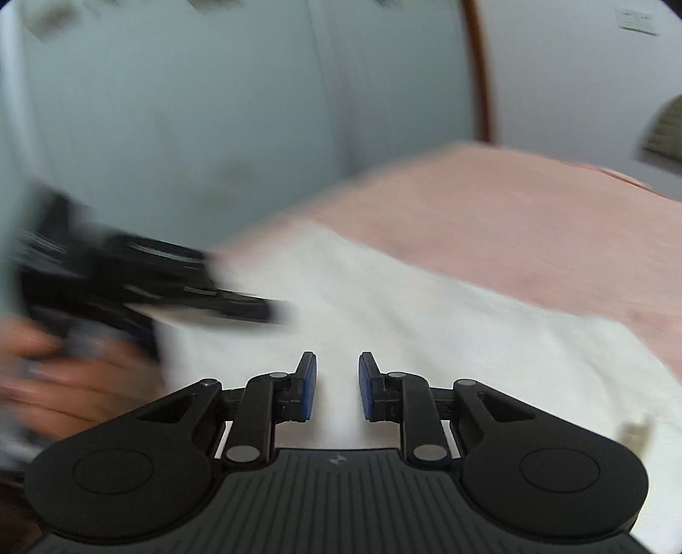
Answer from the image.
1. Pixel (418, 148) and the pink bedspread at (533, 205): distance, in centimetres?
81.0 centimeters
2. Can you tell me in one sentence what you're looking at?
I'm looking at white fabric spread over a pink-covered surface, with a hand and a blurry black device coming in from the left and pale panels behind.
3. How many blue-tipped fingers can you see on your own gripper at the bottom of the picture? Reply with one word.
Two
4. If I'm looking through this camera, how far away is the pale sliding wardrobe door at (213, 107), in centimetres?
58.6 centimeters
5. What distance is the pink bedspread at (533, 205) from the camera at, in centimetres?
37.0 centimeters
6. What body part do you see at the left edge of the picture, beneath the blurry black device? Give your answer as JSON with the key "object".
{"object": "hand"}
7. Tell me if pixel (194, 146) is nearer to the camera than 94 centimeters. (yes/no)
Yes
